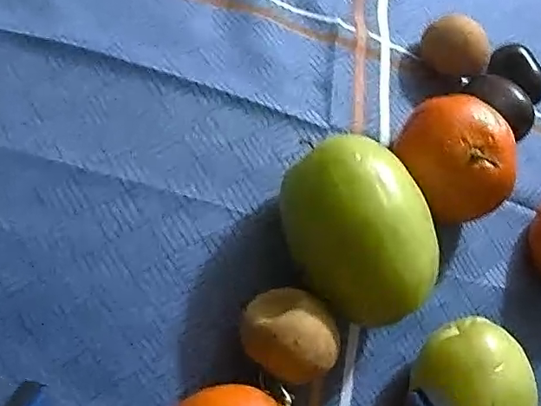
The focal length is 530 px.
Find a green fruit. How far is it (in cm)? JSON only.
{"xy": [357, 221], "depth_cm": 12.2}
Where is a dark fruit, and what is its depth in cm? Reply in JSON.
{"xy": [511, 61], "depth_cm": 17.0}
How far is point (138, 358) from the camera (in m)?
0.14
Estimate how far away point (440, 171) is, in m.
0.14
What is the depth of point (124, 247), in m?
0.14
